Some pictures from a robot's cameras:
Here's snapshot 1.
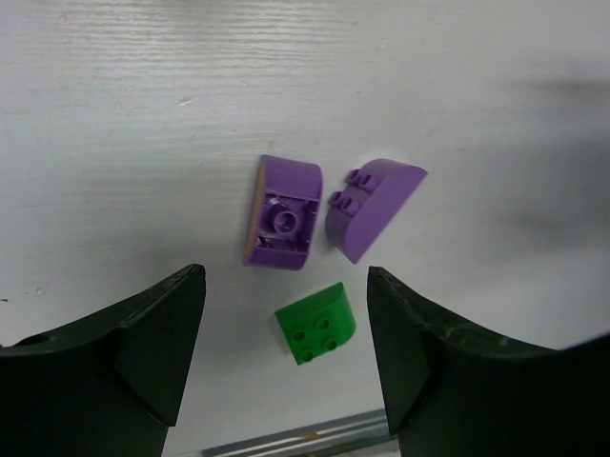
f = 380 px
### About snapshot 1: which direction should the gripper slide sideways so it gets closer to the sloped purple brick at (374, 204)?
right

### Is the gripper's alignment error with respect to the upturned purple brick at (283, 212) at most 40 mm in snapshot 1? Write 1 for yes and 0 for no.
1

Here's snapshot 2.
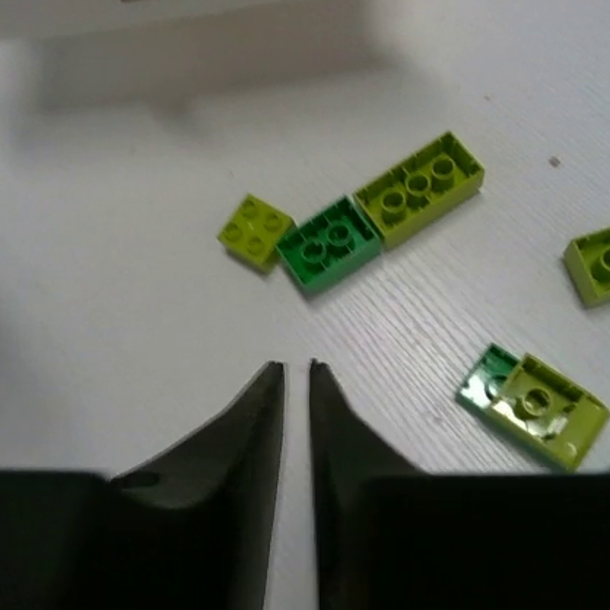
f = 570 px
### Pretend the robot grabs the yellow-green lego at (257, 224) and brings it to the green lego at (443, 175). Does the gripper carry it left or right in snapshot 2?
right

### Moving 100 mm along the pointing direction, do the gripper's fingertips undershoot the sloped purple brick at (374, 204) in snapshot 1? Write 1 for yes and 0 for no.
0

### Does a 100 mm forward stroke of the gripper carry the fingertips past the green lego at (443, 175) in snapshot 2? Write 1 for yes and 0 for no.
0

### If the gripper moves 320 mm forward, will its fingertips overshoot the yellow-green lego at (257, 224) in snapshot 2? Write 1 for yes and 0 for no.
1

